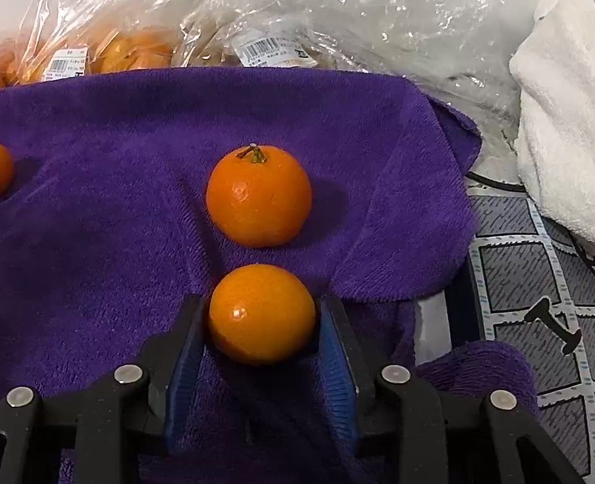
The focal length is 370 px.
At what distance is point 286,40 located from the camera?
8.52 inches

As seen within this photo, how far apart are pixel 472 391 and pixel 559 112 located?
161 millimetres

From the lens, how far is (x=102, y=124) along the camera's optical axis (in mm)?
202

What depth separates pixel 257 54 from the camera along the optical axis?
21.6 cm

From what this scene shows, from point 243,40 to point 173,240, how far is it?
15.0 centimetres

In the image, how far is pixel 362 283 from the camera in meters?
0.134

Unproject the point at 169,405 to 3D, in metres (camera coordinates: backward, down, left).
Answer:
(-0.070, 0.036, 0.027)

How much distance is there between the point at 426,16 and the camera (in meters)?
0.236

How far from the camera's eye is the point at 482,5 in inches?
8.65

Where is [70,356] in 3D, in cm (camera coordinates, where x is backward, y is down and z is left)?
(-11.9, 4.7, 8.7)

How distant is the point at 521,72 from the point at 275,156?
186 mm

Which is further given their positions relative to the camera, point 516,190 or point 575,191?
point 516,190

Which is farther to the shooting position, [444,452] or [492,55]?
[492,55]

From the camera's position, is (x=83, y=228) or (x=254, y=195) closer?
(x=254, y=195)

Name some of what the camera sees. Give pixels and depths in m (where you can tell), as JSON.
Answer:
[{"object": "white cloth", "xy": [594, 139]}, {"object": "stemmed orange", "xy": [259, 196], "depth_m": 0.134}]

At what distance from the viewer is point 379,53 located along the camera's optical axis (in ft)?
0.776

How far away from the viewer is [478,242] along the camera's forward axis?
0.162m

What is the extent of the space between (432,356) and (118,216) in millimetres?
150
